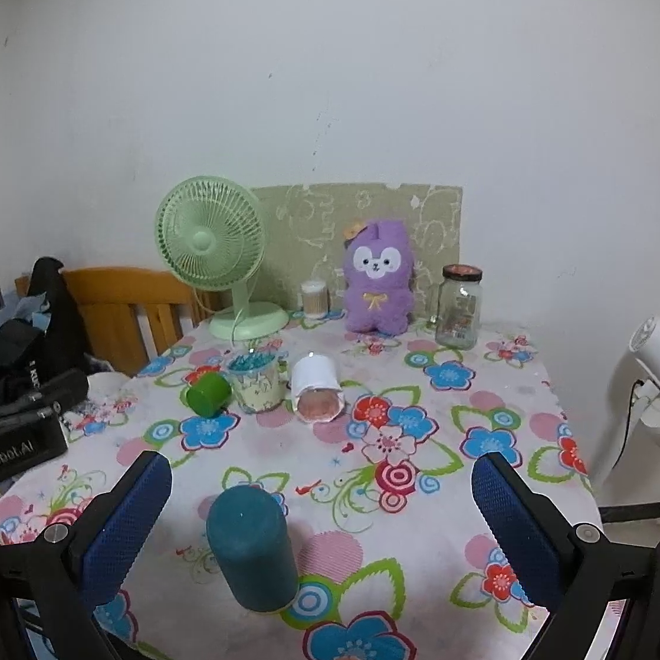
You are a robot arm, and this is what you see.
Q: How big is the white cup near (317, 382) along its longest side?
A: 9.2 centimeters
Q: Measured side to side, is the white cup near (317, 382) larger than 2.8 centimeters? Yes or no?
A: Yes
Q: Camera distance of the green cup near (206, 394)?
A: 48.0 centimeters
